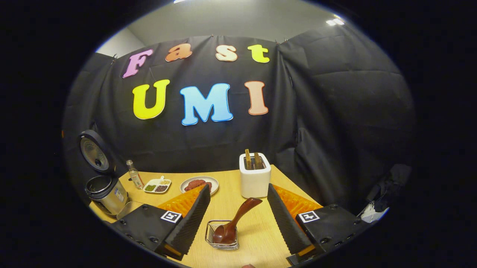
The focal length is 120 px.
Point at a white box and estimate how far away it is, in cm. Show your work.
Position in the image: (254, 178)
Edges: (240, 174), (271, 174)
Size in the image = 271 - 240 = 31 px
Physical size ~ 11.7 cm
Depth = focal length * physical size / size in the image = 120 * 11.7 / 31 = 45.3 cm
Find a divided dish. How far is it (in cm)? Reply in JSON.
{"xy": [157, 185], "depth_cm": 51.9}
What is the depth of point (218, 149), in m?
0.88
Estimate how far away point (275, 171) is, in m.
0.68
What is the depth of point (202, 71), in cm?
78.3
